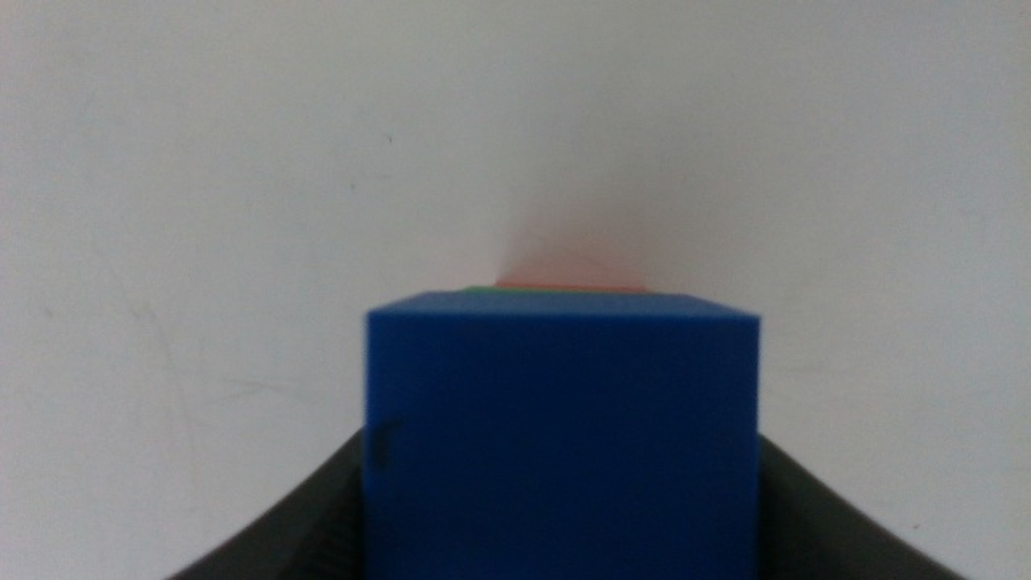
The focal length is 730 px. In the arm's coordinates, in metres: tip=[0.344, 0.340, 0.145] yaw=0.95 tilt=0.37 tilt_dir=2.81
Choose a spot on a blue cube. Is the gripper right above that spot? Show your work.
Blue cube: at (559, 464)
Going straight down, the gripper lands at: (556, 482)
Offset right in the image ≈ 0.001 m
Offset up in the image ≈ 0.008 m
Image right, in the arm's axes = (cos(yaw), sin(yaw)) = (cos(0.95), sin(0.95)) = (0.582, 0.813)
Image up, in the arm's axes = (-sin(yaw), cos(yaw)) = (-0.813, 0.582)
Move = offset right * image right + offset up * image up = 0.001 * (0.582, 0.813) + 0.008 * (-0.813, 0.582) = (-0.006, 0.005) m
Target = tip + move = (0.344, 0.340) + (-0.006, 0.005) = (0.338, 0.345) m
Distance to move = sqrt((-0.006)^2 + 0.005^2) = 0.008 m
Lined up (within 0.02 m)? 0.008 < 0.02, so yes
